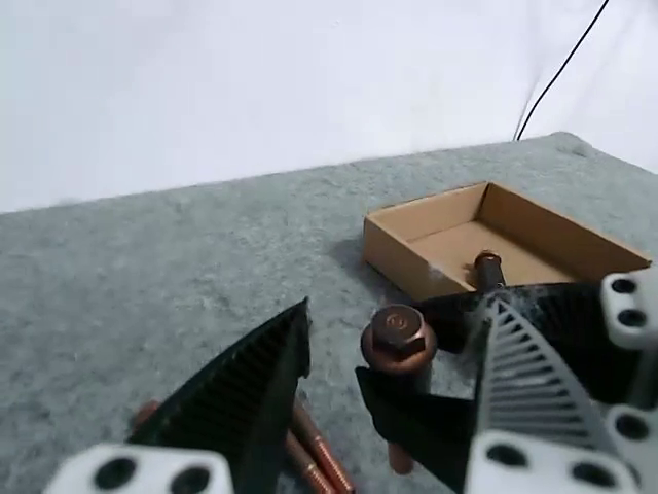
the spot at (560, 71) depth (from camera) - 0.719 m
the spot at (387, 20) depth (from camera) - 0.530 m
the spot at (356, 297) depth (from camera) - 0.326 m
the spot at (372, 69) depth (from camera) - 0.553 m
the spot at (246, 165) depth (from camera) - 0.520 m
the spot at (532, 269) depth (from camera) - 0.372 m
